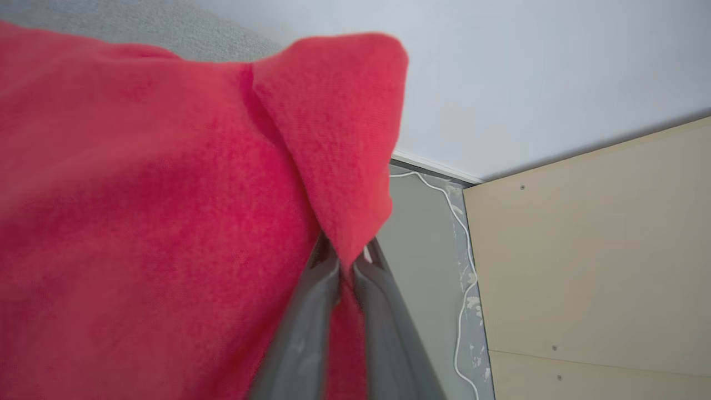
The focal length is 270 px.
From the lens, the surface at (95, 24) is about 171 millimetres away.
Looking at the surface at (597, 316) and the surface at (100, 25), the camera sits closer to the surface at (100, 25).
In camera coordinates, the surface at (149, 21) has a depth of 199 millimetres.
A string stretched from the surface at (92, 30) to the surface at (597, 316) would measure 978 millimetres.
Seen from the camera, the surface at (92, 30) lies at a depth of 168 millimetres.
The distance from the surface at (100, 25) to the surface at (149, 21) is 35 millimetres.
